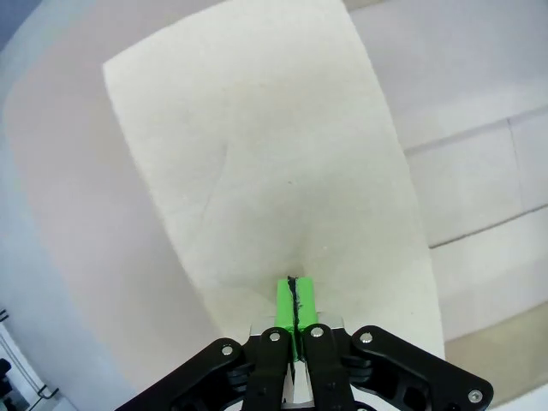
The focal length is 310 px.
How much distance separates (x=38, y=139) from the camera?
326mm

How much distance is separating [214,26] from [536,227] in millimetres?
325

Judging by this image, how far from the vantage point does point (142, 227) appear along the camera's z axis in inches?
12.79

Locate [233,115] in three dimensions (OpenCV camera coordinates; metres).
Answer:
(-0.018, -0.044, 0.141)

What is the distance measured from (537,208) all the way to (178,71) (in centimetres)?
32.4

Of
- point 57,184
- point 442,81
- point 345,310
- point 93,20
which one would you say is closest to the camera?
point 345,310

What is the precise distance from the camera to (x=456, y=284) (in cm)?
26.3

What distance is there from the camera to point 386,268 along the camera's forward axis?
0.528 feet

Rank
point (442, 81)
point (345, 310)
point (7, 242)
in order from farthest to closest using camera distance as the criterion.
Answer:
point (7, 242), point (442, 81), point (345, 310)

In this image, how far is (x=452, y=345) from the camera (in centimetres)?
27.5

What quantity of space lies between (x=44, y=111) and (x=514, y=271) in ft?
1.906

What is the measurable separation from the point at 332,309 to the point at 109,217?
0.286 m

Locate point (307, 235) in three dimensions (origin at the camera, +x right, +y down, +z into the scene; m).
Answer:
(0.018, 0.013, 0.155)

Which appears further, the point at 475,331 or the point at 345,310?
the point at 475,331

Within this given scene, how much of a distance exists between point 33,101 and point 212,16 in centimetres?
34.7

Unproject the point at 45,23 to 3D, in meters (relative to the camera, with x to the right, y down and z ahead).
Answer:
(-0.295, -0.242, 0.270)

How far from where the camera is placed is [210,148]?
14.5 centimetres

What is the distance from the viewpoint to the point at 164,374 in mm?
407

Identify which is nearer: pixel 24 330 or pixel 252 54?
pixel 252 54

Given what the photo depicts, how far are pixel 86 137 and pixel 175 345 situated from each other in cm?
28.7

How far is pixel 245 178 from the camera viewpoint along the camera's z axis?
0.148 m

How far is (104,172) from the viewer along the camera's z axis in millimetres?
315

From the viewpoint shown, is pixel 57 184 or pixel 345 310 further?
pixel 57 184
